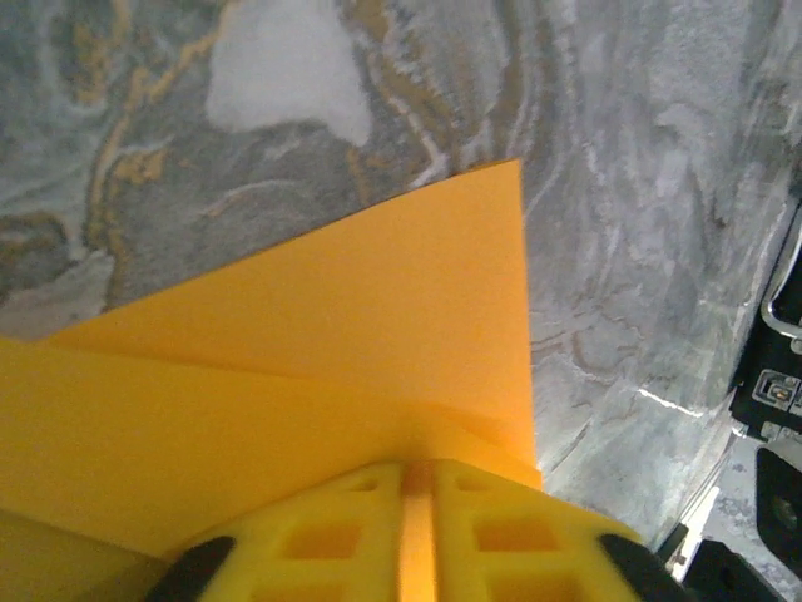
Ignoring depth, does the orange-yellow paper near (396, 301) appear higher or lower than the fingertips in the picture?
higher
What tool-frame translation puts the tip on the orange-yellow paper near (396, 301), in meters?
left by 0.003 metres; up by 0.038 metres; forward by 0.001 metres
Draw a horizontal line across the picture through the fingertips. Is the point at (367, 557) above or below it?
below
